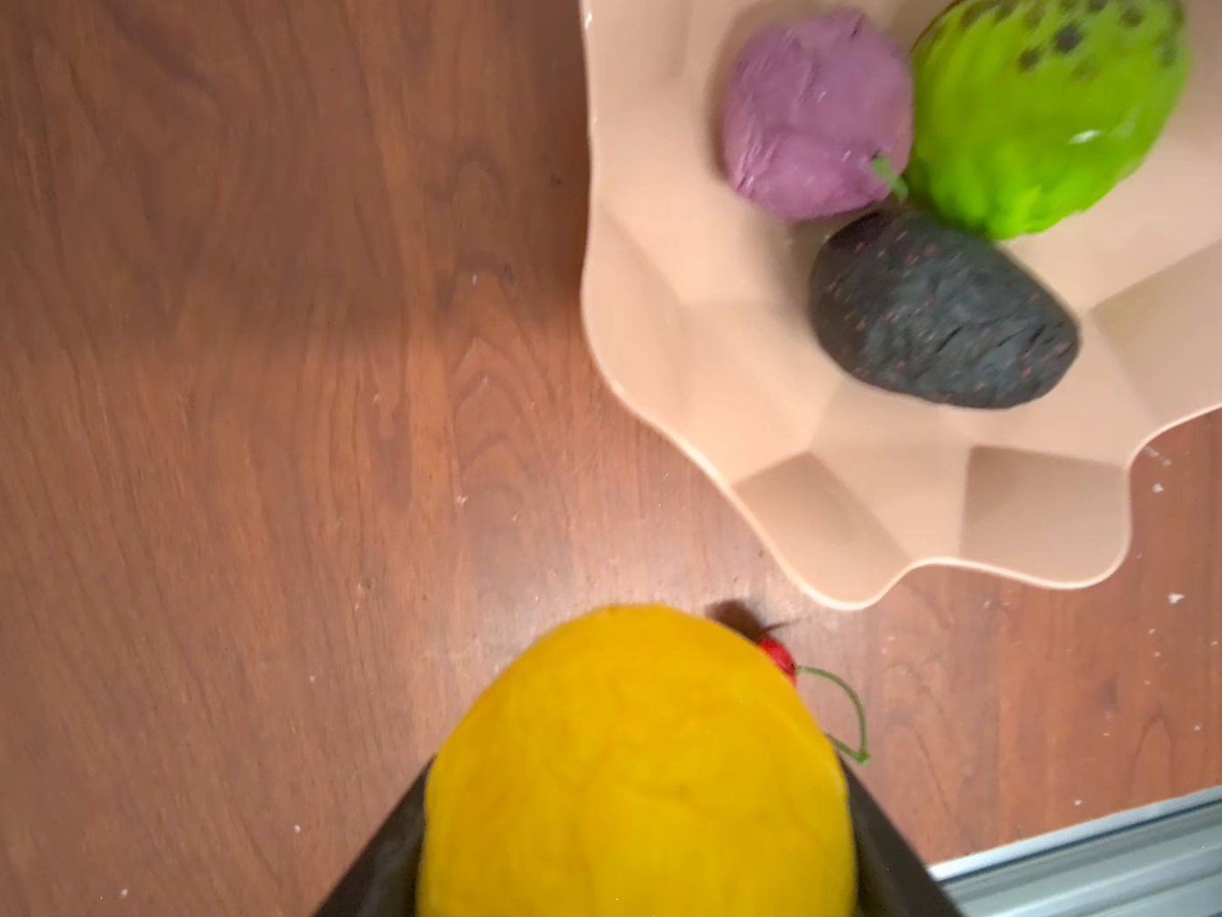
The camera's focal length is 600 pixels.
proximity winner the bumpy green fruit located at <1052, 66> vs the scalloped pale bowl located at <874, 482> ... bumpy green fruit
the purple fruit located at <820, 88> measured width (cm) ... 5
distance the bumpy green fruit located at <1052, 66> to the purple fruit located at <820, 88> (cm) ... 6
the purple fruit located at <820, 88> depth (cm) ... 17
